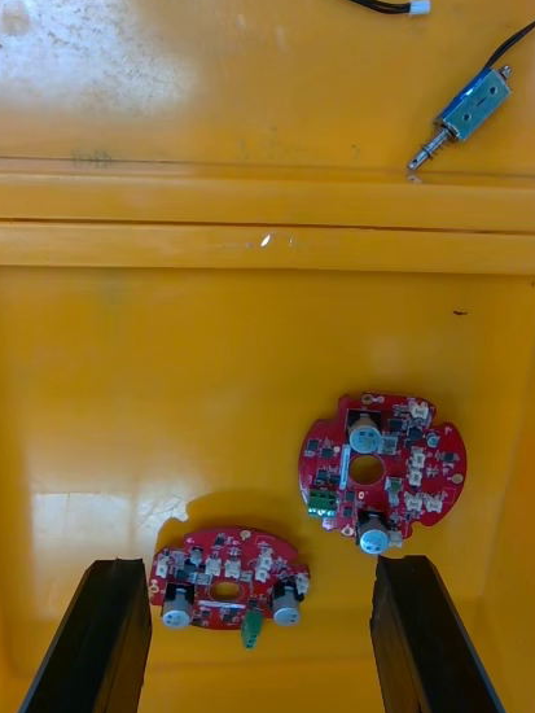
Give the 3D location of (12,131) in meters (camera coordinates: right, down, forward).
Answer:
(-0.112, -0.099, 0.217)

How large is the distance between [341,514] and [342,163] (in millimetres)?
190

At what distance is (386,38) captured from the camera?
21.6 centimetres

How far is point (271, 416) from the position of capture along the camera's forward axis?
0.911 ft

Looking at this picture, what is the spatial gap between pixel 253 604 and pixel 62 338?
0.634ft

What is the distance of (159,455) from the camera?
11.07 inches

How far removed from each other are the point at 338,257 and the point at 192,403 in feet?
0.410

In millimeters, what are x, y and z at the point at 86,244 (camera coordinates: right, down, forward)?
(-63, -39, 174)

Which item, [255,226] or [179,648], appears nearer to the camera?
[255,226]

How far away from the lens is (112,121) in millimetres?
219

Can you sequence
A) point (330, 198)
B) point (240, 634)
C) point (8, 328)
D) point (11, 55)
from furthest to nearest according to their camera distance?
point (240, 634), point (8, 328), point (11, 55), point (330, 198)

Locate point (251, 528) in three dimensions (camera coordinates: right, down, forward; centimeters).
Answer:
(-0.9, 9.6, 28.8)

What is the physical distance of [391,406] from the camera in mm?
271

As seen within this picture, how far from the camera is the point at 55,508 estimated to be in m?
0.289

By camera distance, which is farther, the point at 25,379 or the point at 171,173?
the point at 25,379

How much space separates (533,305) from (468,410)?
0.218ft

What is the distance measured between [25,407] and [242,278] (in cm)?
13.3

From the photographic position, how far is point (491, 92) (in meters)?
0.214

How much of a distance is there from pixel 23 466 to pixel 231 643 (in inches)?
6.92

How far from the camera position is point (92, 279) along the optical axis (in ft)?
0.795

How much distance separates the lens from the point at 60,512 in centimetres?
29.0

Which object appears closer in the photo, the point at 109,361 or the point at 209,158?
the point at 209,158

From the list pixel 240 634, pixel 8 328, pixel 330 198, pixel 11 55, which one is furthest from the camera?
pixel 240 634
